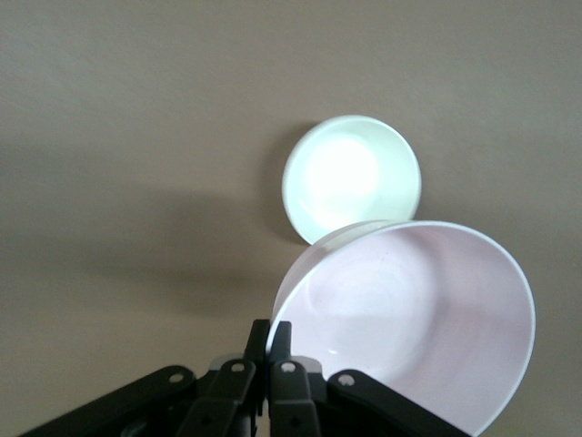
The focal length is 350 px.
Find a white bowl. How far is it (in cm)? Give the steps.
Location: (352, 172)
Edge pixels: (282, 189), (416, 158)
Size in the image = √((416 - 282)² + (189 - 158)²) = 138 px
Actual size ≈ 12.0 cm
Depth = focal length · actual size / size in the image = 350 · 12.0 / 138 = 30.4 cm
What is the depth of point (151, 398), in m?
0.100
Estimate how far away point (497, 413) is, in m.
0.151
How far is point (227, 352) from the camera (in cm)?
36.4
